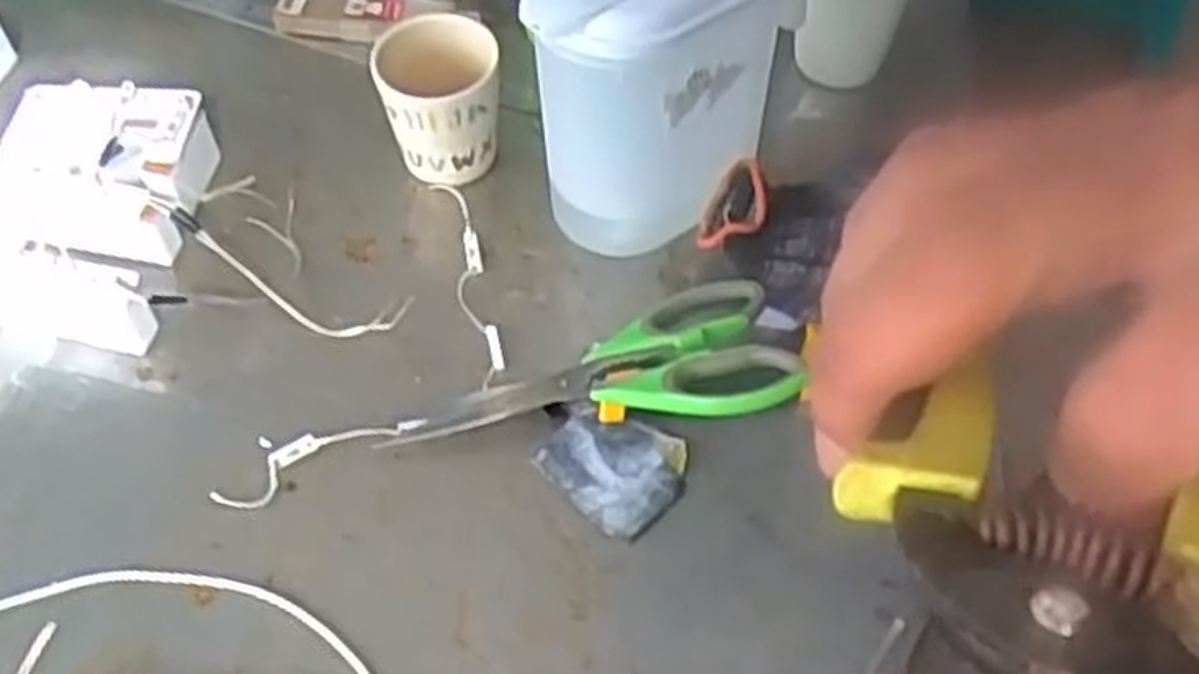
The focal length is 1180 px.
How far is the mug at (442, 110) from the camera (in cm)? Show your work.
Opposite edges: (433, 13), (433, 184)
Actual size ≈ 10.4 cm
Size in pixels = 184 - 13 = 171 px
Depth = focal length * actual size / size in pixels = 1180 * 10.4 / 171 = 71.8 cm
